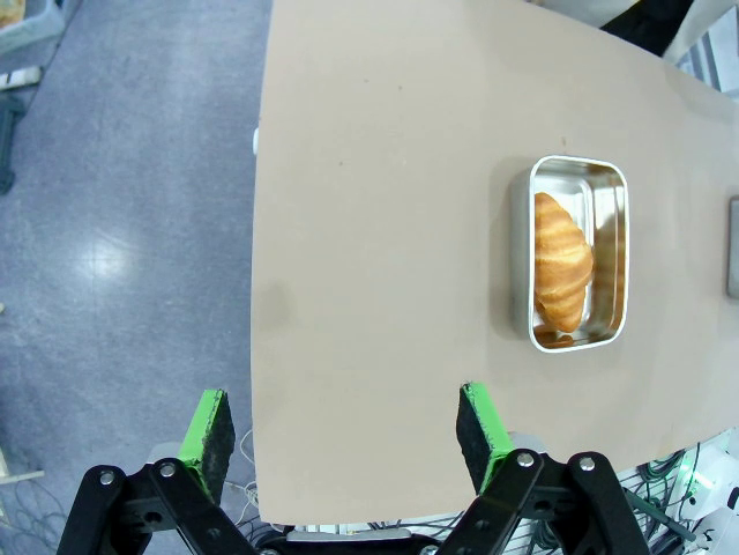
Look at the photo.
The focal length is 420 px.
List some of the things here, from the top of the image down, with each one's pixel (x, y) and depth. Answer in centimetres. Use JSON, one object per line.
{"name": "silver metal tray", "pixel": [594, 192], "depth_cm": 40.8}
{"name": "golden brown croissant", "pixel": [564, 258], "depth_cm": 36.9}

